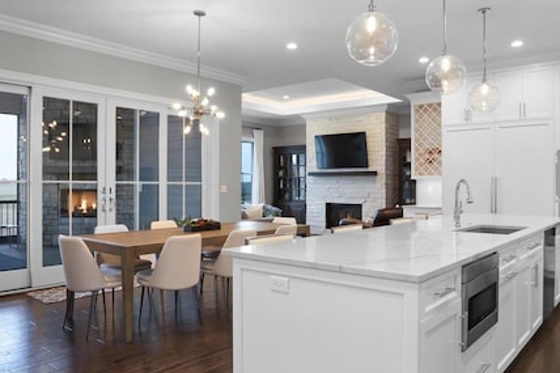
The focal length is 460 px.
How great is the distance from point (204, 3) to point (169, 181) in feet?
9.01

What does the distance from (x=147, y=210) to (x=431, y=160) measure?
4.55 metres

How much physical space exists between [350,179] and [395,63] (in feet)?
13.5

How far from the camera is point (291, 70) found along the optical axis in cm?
669

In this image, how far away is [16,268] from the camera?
16.5ft

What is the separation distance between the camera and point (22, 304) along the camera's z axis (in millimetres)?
4553

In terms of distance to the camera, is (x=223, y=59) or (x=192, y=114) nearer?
(x=192, y=114)

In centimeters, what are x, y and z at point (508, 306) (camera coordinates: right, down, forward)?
(140, 74, 276)

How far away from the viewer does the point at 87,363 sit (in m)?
3.06

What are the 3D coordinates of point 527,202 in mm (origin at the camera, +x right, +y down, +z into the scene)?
(3200, 201, 5790)

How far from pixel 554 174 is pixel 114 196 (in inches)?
216

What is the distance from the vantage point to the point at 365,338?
71.8 inches

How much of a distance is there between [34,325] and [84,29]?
3079 mm

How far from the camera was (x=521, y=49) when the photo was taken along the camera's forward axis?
552cm

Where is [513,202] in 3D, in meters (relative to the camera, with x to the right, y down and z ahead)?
(3.07, 0.20, 5.90)

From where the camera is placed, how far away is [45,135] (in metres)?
5.16

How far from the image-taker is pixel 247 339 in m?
2.24

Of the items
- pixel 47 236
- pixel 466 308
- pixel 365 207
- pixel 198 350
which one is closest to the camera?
pixel 466 308

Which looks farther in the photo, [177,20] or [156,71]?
[156,71]

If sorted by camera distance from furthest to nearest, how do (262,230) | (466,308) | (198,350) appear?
1. (262,230)
2. (198,350)
3. (466,308)

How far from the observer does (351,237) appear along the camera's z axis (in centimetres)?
285

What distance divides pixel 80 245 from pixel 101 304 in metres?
1.32
